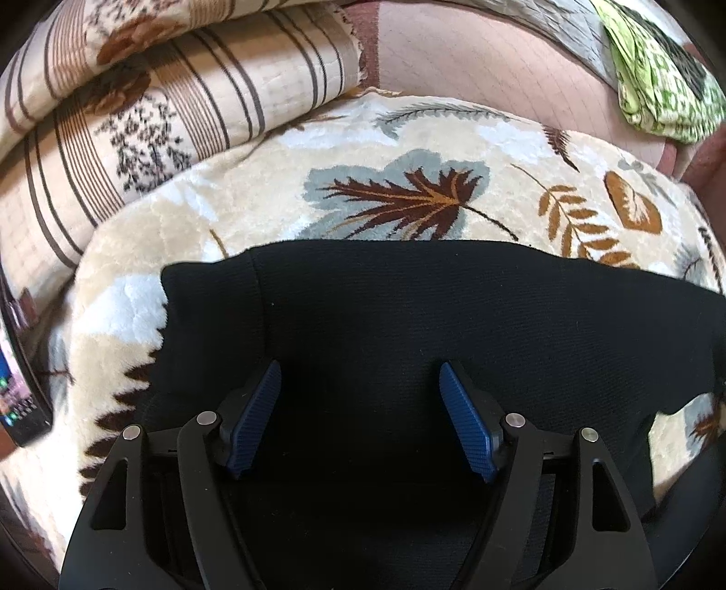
distance from camera to the spot at pixel (191, 308) in metres? Digits only.
=> 0.123
Tell me how far into the scene the spot at pixel (214, 316) sits, measured from the camera. [metres] Digits only.
=> 0.121
Say how far the spot at pixel (191, 308) is from the spot at pixel (132, 282). [metres] Digits only.
=> 0.043
Pick the farther one: the spot at pixel (465, 174) or the spot at pixel (154, 355).
=> spot at pixel (465, 174)
Which is farther away in this picture, the spot at pixel (497, 157) or the spot at pixel (151, 372)?
=> spot at pixel (497, 157)
How far apart are the spot at pixel (151, 372) and the spot at pixel (154, 355) in real space, point to point in metres? Digits only.
=> 0.010
What distance is the spot at pixel (132, 282) from the camera at in metres? Digits only.
=> 0.116
